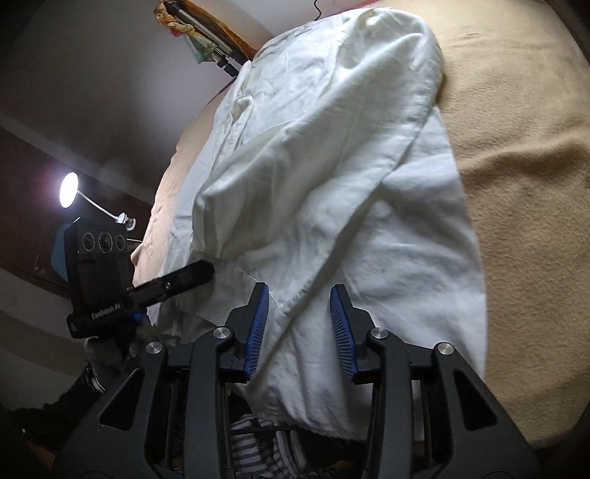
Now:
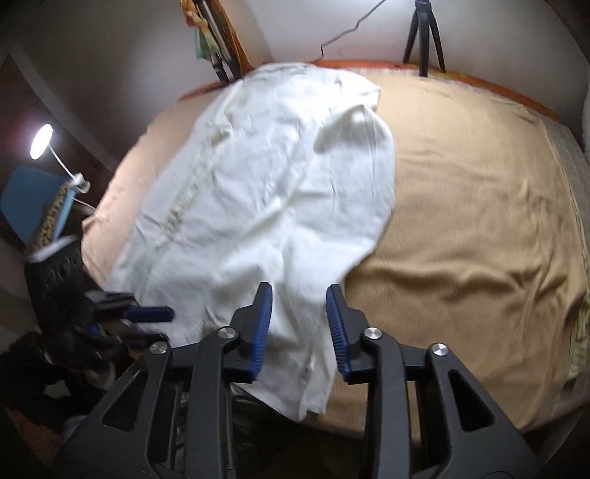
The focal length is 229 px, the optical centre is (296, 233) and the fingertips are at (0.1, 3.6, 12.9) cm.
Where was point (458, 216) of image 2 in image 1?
[543, 82]
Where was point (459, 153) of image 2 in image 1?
[502, 31]
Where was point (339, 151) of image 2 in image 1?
[370, 57]
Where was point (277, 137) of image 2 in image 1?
[301, 82]
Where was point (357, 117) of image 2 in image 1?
[372, 20]
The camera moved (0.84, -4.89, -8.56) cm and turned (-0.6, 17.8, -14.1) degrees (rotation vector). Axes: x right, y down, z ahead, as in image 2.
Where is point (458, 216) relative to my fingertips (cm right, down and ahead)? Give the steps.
In image 1: (543, 82)
Lens distortion: too large to triangulate
Depth ~ 19.3 cm
Right of the camera ~ 16.8 cm
Down from the camera ~ -1.7 cm
Offset = (right, down, depth) - fingertips = (16.8, -1.7, 19.3) - (0.1, 3.6, 12.9) = (16.7, -5.3, 6.4) cm
Between the fingers? no
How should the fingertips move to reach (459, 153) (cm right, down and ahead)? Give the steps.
In image 1: (502, 31)
Lens distortion: too large to triangulate
Depth ~ 22.3 cm
Right of the camera ~ 20.8 cm
Down from the camera ~ -10.3 cm
Offset = (right, down, depth) - fingertips = (20.8, -10.3, 22.3) - (0.1, 3.6, 12.9) = (20.7, -13.9, 9.4) cm
Between the fingers? no
